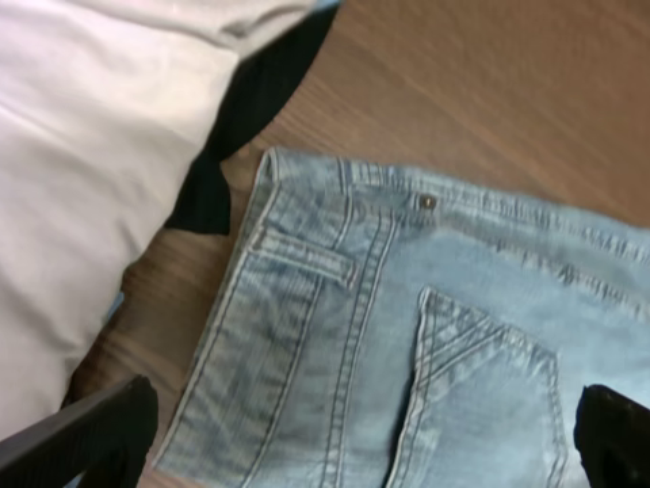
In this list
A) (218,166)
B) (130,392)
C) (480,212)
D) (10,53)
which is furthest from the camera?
(480,212)

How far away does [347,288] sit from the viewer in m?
0.265

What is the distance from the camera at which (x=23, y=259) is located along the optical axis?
0.621ft

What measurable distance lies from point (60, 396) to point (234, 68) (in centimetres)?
16.4

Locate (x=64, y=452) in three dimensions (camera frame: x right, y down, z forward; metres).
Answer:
(-0.040, 0.032, 0.072)

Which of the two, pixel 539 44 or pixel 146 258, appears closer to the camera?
pixel 146 258

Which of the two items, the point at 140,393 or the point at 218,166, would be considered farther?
the point at 218,166

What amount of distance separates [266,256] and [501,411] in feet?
0.596

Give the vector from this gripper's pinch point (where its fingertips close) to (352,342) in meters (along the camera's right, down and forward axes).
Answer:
(0.008, 0.025, 0.169)

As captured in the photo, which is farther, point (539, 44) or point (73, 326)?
point (539, 44)

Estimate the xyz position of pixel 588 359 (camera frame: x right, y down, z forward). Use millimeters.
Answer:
(183, 81, 287)

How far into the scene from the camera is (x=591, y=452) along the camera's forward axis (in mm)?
85

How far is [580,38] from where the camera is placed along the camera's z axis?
29.3cm

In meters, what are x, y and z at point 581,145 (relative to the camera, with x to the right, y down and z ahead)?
(0.181, -0.069, 0.291)

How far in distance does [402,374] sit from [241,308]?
0.105 m

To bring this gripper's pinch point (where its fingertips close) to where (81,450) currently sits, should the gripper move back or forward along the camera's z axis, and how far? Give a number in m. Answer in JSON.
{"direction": "back", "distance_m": 0.019}

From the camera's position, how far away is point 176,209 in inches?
9.34

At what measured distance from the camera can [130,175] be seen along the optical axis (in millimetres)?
199

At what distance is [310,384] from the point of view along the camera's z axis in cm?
26.0

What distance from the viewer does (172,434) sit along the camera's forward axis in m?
0.248

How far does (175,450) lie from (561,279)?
0.858 ft

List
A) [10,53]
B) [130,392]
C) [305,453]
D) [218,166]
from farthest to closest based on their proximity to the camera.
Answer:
[305,453]
[218,166]
[10,53]
[130,392]

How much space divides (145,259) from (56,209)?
0.063 metres

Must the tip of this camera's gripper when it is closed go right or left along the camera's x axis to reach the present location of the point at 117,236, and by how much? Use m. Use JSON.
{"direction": "left", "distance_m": 0.098}

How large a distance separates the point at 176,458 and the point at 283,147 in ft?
0.604

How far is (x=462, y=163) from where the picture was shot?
27.8cm

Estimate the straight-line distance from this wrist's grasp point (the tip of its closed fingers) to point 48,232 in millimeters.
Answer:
160
